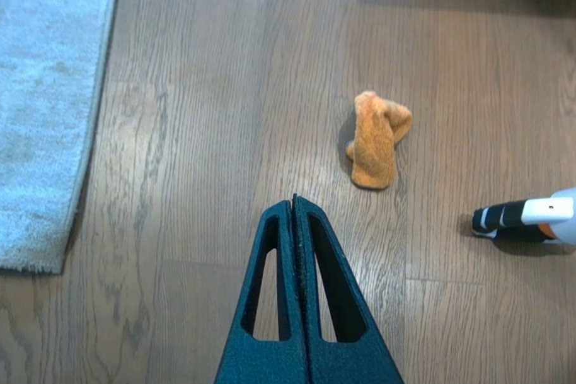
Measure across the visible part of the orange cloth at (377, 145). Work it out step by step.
Real span: about 13.2 cm
Edges: (370, 188), (385, 100)
Span in the image = sqrt((385 - 370)^2 + (188 - 100)^2) = 89 px
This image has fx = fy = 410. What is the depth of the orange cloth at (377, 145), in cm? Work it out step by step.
Distance from the camera = focal length * real span / span in the image = 410 * 13.2 / 89 = 60.8 cm
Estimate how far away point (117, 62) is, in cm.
68.8
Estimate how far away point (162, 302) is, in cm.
61.2
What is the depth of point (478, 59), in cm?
70.2
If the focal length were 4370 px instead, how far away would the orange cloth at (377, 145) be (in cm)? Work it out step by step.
Distance from the camera = focal length * real span / span in the image = 4370 * 13.2 / 89 = 648.1 cm
